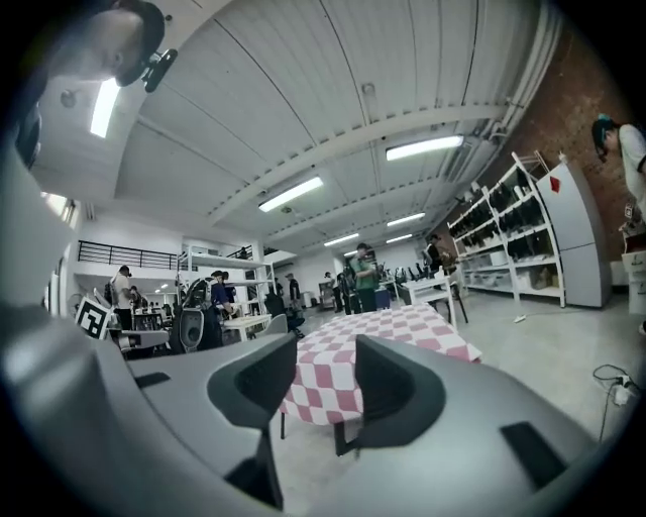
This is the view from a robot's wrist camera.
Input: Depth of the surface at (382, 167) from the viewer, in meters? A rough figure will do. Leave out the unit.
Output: 2.5
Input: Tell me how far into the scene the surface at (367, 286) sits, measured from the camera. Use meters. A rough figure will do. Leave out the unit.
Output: 2.6
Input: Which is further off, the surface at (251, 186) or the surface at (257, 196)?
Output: surface at (257, 196)
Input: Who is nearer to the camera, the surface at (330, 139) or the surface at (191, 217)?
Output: surface at (330, 139)
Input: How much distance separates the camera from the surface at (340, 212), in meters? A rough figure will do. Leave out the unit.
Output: 3.7
